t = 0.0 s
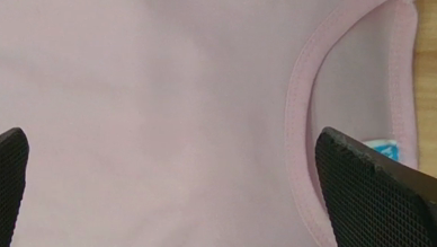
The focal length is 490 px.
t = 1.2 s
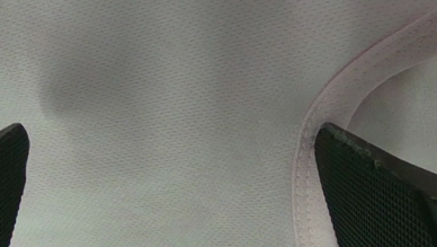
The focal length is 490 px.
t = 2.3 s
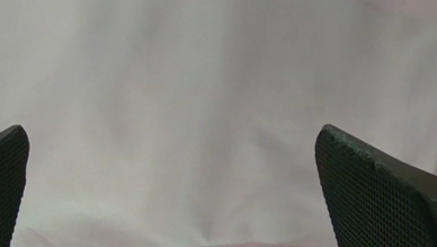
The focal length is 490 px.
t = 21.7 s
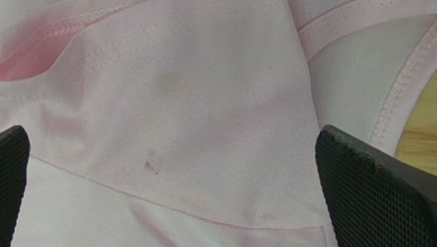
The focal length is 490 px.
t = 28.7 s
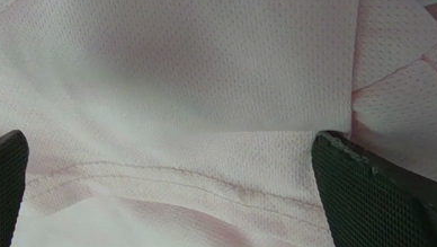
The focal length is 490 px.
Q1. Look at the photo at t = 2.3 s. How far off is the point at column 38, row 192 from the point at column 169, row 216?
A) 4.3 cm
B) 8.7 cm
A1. B

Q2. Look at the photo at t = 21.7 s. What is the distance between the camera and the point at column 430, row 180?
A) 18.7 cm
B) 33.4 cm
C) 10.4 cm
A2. C

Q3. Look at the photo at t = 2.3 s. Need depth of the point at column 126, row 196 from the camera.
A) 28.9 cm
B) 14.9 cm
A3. A

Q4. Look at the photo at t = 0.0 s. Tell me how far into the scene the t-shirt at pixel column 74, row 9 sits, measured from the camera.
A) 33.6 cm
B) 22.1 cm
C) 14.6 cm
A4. A

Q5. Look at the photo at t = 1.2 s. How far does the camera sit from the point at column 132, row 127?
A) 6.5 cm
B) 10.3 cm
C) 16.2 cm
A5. C

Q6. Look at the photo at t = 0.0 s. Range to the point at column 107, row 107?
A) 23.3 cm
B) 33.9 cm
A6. B

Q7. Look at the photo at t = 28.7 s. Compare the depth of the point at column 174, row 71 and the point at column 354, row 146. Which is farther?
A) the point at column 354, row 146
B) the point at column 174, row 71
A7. B

